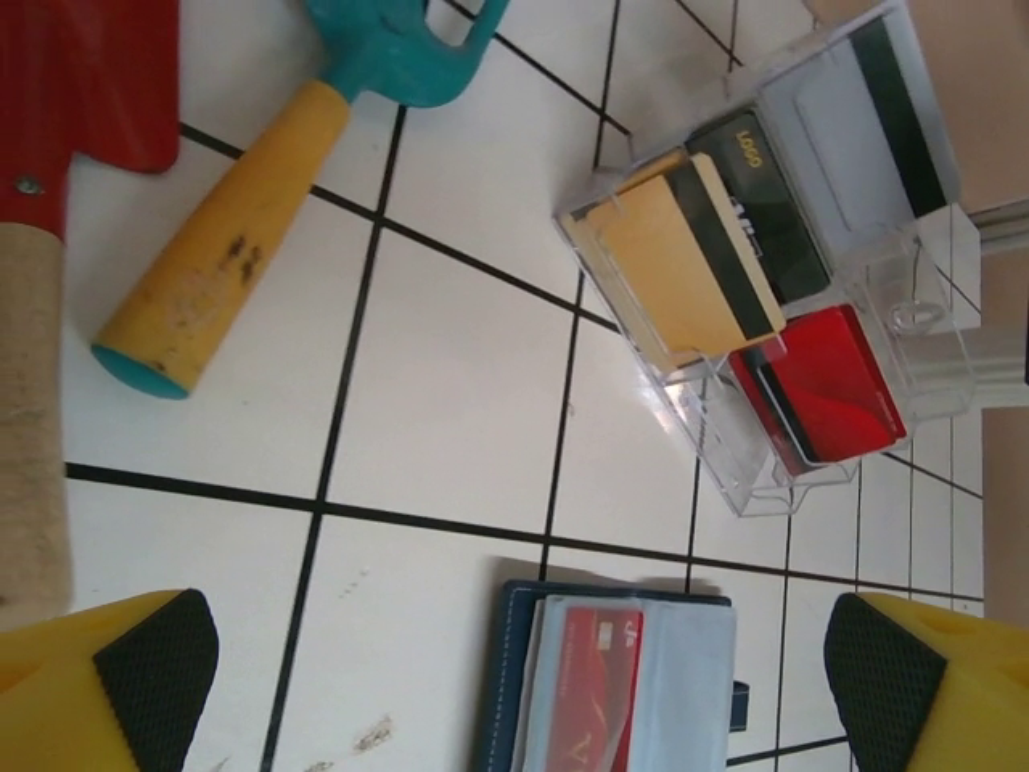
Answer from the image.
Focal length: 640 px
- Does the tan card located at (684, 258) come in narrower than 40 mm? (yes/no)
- No.
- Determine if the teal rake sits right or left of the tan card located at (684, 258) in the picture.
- Left.
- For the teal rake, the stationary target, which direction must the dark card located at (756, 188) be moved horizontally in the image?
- Left.
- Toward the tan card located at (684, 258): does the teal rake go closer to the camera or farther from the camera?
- Farther.
